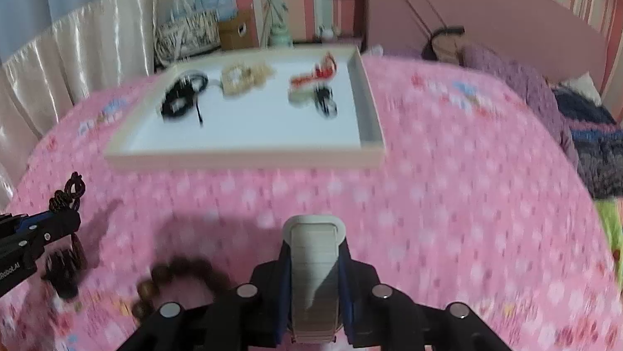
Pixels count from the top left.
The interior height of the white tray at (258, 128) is 3.1 cm.
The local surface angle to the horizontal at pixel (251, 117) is 1 deg.
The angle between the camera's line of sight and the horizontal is 50 deg.
